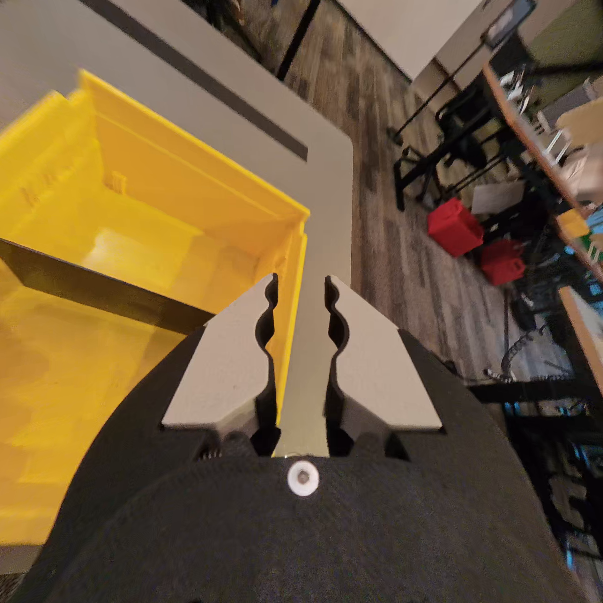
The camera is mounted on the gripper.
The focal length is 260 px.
1. Which one's further back, the spot at pixel 50,90 or the spot at pixel 187,131?
the spot at pixel 187,131
2. What's the z-distance of the spot at pixel 600,422 from the camera?
about 86.6 centimeters
3. does the spot at pixel 601,91 exceed 200 centimeters in distance from the camera
yes
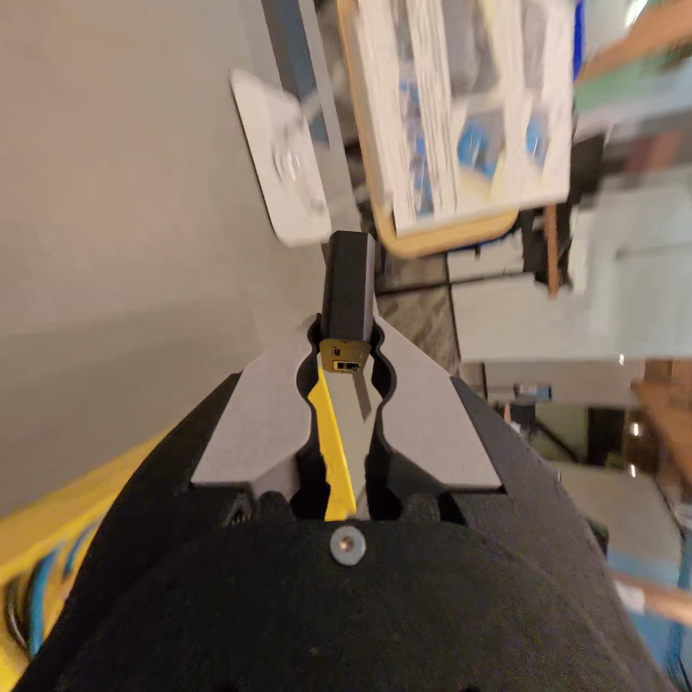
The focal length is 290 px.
4. Which one's further back, the spot at pixel 348,265 or the spot at pixel 143,473?
the spot at pixel 348,265
5. What's the z-distance of the spot at pixel 230,182 from the camera?
about 37.7 centimeters
6. does the spot at pixel 554,333 exceed 200 centimeters in distance from the camera
yes
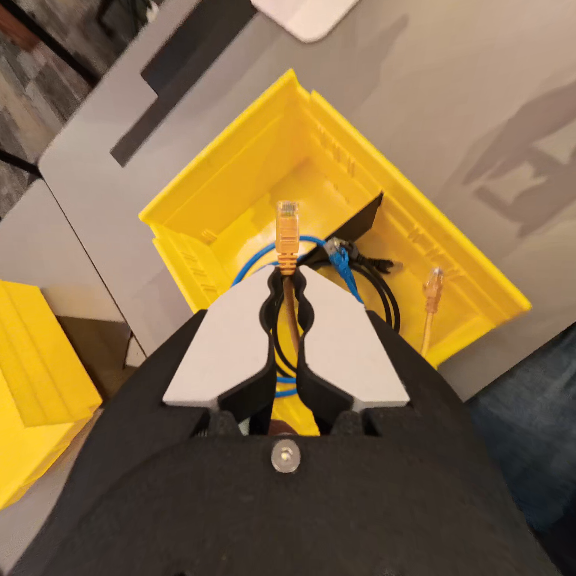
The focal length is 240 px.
7. Which one's further back, the spot at pixel 158,180 or the spot at pixel 133,537?
the spot at pixel 158,180
8. What's the z-distance of the spot at pixel 575,106 from the camera?
about 25.2 centimeters
9. does the spot at pixel 361,287 exceed 50 centimeters in distance from the camera
no
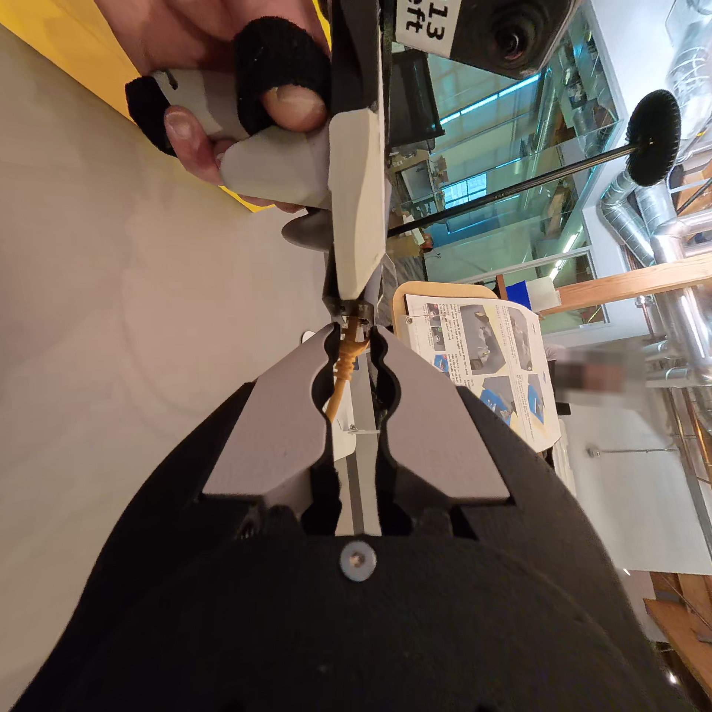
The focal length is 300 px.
10. Which one's further back, the spot at pixel 91,462 or the spot at pixel 571,509?
the spot at pixel 91,462
11. What's the z-distance of the spot at pixel 600,7 from the camera?
about 262.5 centimeters
12. does the spot at pixel 250,349 exceed 20 centimeters in distance from the camera
yes
